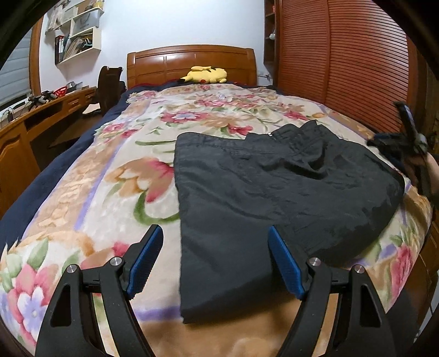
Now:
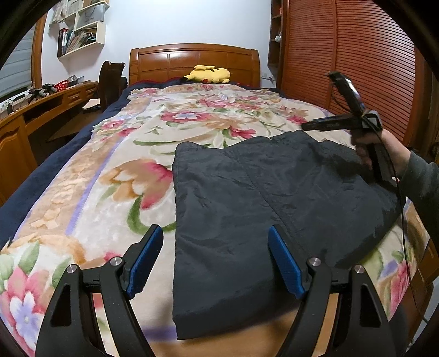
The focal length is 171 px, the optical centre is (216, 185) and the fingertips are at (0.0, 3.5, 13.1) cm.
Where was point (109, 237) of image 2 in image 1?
[116, 229]
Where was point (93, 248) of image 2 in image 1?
[101, 240]
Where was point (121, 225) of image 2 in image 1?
[127, 217]
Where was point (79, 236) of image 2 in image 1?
[88, 230]
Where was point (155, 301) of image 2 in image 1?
[161, 283]
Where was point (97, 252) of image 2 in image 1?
[105, 243]
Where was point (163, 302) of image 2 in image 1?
[169, 283]
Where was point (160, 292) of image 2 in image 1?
[166, 274]
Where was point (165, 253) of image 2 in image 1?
[170, 239]
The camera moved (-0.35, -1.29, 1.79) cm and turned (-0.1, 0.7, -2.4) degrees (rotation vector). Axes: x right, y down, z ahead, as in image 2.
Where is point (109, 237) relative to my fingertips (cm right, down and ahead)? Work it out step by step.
Match in image 1: (116, 229)
Lens distortion: too large to triangulate
Depth by eye ≈ 18.4 cm
Right of the camera ≈ -13.9 cm
Down from the camera ≈ 6.9 cm
Offset = (right, down, depth) - fingertips = (-13.9, 6.9, 18.4) - (0.0, 3.5, 13.1) = (-13.9, 3.4, 5.3) cm
Between the fingers? no
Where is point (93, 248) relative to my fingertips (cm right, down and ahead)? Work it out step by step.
Match in image 1: (101, 240)
Lens distortion: too large to triangulate
Depth by eye ≈ 16.4 cm
Right of the camera ≈ -15.6 cm
Down from the camera ≈ 8.1 cm
Offset = (right, down, depth) - fingertips = (-15.6, 8.1, 16.4) - (0.0, 3.5, 13.1) = (-15.6, 4.6, 3.3) cm
Between the fingers? no
